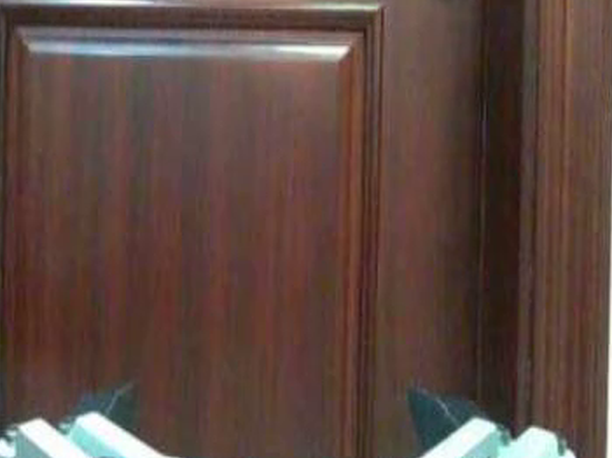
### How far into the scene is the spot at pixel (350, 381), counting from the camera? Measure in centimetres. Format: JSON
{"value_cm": 65.8}

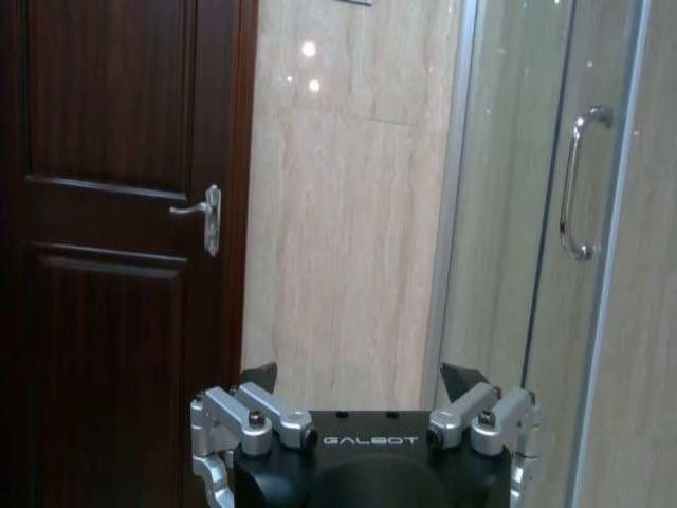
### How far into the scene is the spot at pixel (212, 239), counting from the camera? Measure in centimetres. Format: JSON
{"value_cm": 99.0}

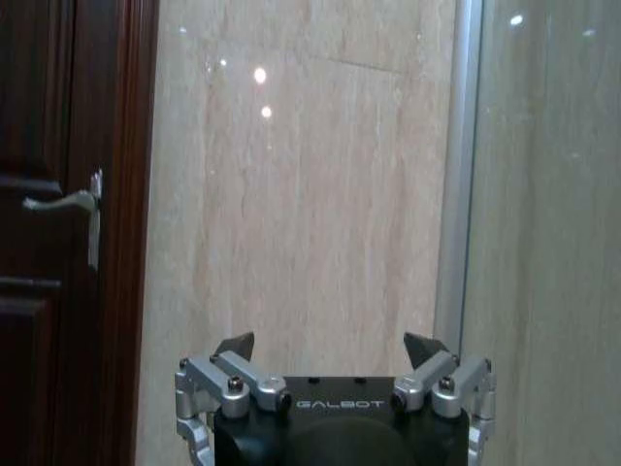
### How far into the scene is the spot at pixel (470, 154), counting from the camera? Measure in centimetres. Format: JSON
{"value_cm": 55.2}

